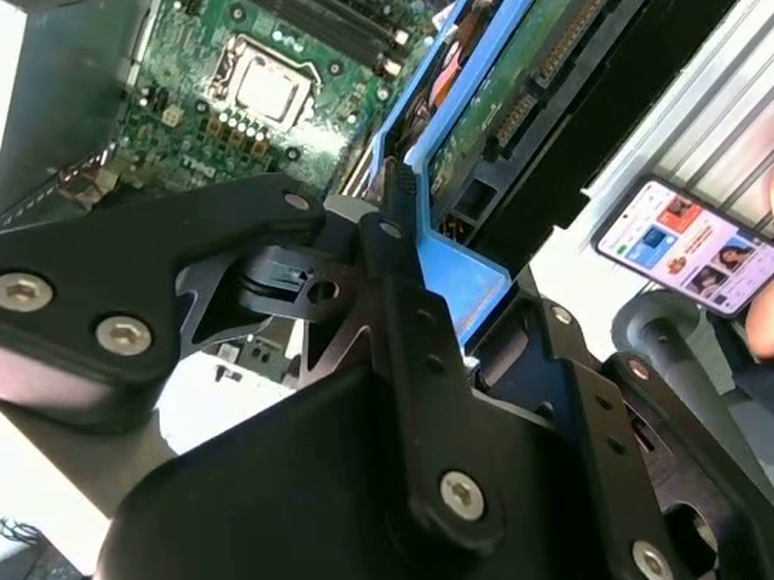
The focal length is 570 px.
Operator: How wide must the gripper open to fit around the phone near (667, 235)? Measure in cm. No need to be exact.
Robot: 8 cm
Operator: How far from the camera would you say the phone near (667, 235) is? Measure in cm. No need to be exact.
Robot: 47 cm
